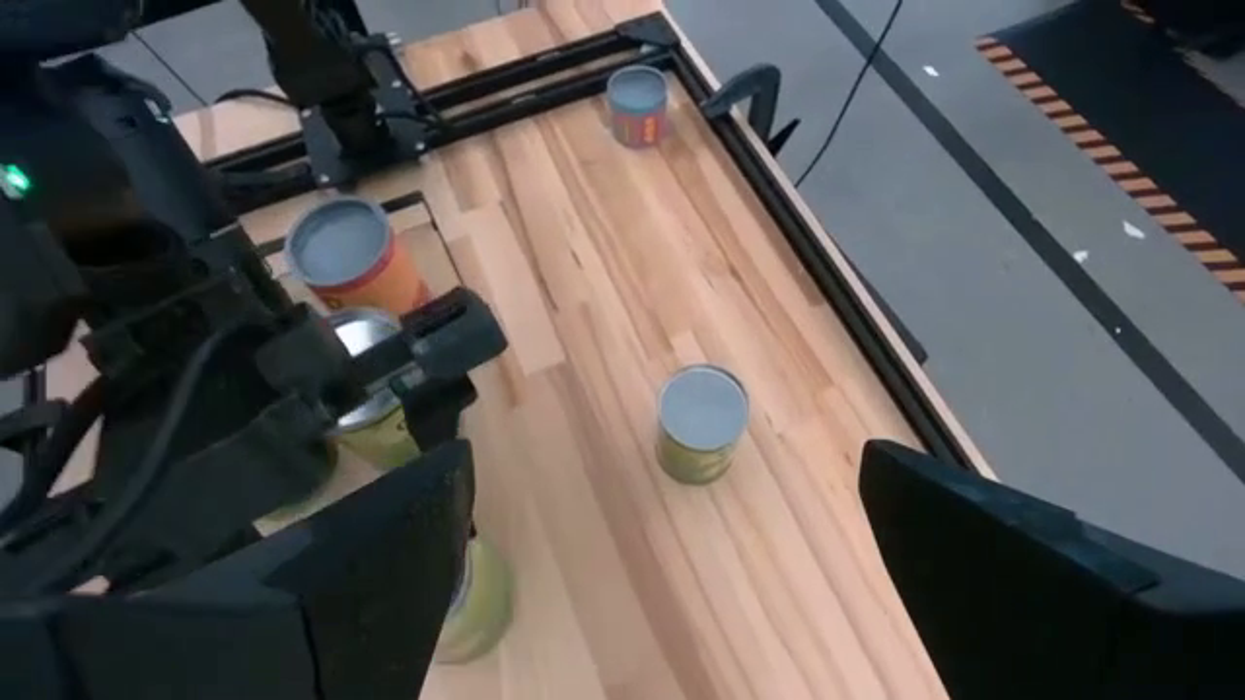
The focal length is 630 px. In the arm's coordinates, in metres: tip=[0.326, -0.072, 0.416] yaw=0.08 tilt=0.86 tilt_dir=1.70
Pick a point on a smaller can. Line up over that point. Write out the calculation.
Smaller can: pixel (370, 430)
Spot straight below the gripper: (660, 643)
Error right in the picture ≈ -0.133 m
Error up in the picture ≈ 0.072 m
Picture right, in the arm's axes = (cos(yaw), sin(yaw)) = (cos(0.08), sin(0.08)) = (0.997, 0.080)
Picture up, in the arm's axes = (-sin(yaw), cos(yaw)) = (-0.080, 0.997)
Move = error right × picture right + error up × picture up = -0.133 × (0.997, 0.080) + 0.072 × (-0.080, 0.997) = (-0.138, 0.061) m
Goal = tip + move = (0.326, -0.072) + (-0.138, 0.061) = (0.188, -0.011) m
Length of the move = √((-0.138)² + 0.061²) = 0.151 m
Lined up to begin with (within 0.02 m)? 0.151 ≥ 0.02, so no
